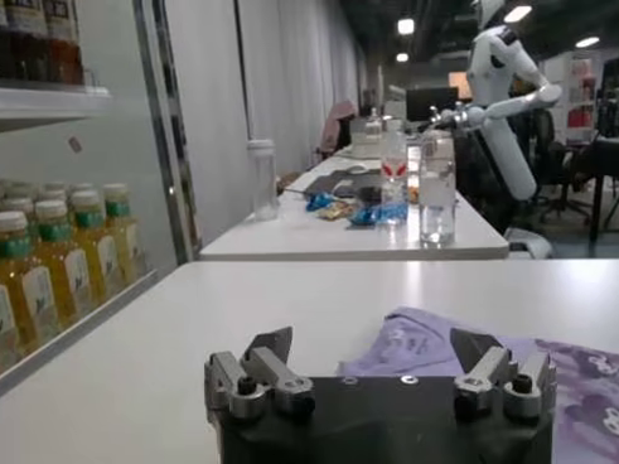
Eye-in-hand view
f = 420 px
- I'm trying to tell which is farther from the camera, the spot at 241,163 or the spot at 572,378.
- The spot at 241,163.
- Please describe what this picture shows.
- A black two-jawed gripper is seen in front of a white table with a purple cloth on it, with shelved bottles to the left and another table holding bottles and small packets behind.
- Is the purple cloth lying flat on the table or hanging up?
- The purple cloth is lying on the table.
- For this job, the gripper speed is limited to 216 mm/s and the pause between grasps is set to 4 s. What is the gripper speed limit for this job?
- 216 mm/s
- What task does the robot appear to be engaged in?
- Possibly handling or folding a cloth
- Are the camera and the spot at 199,40 separated by more than 5 metres?
- No.
- how far away is the spot at 480,300 from the camera in this shot
(Unit: m)
- 0.52 metres.
